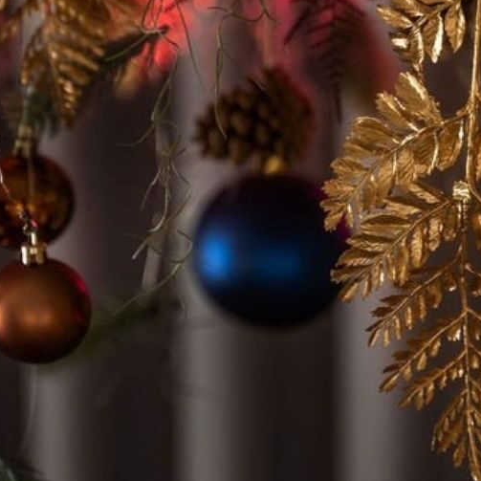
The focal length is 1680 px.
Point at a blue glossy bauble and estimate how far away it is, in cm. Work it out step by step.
Position in the image: (267, 251)
Endpoints: (242, 179), (293, 323)
Apparent size = sqrt((293 - 242)^2 + (323 - 179)^2) = 153 px
Physical size ≈ 8.5 cm
Depth = focal length * physical size / apparent size = 1680 * 8.5 / 153 = 93.3 cm
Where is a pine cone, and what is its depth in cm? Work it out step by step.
Position in the image: (257, 122)
Endpoints: (196, 139), (310, 110)
Apparent size = sqrt((310 - 196)^2 + (139 - 110)^2) = 118 px
Physical size ≈ 6.5 cm
Depth = focal length * physical size / apparent size = 1680 * 6.5 / 118 = 92.5 cm
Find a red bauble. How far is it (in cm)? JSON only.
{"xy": [37, 311], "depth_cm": 82.1}
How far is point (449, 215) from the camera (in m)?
0.730
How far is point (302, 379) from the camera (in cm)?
131.2
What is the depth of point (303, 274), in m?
0.925
